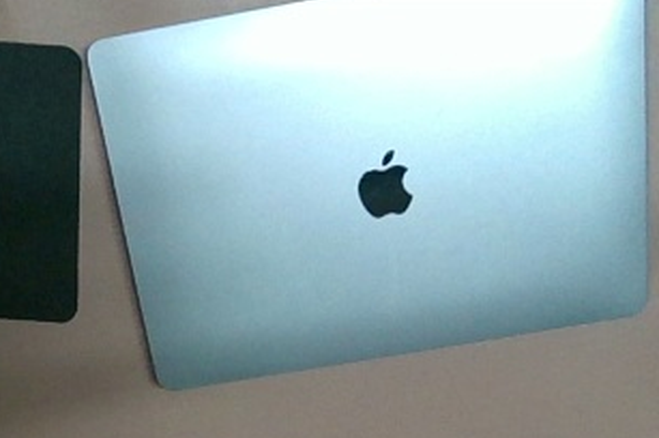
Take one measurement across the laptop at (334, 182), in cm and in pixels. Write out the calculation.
Actual span ≈ 30.2 cm
Opposite edges: (123, 221), (645, 125)
Apparent span = √((645 - 123)² + (221 - 125)²) = 531 px
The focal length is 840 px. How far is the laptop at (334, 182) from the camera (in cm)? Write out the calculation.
Depth = focal length · actual span / apparent span = 840 · 30.2 / 531 = 47.8 cm
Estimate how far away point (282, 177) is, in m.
0.479
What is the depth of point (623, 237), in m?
0.489
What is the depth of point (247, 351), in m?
0.515
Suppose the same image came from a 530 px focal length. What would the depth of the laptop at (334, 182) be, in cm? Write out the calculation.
Depth = focal length · actual span / apparent span = 530 · 30.2 / 531 = 30.1 cm
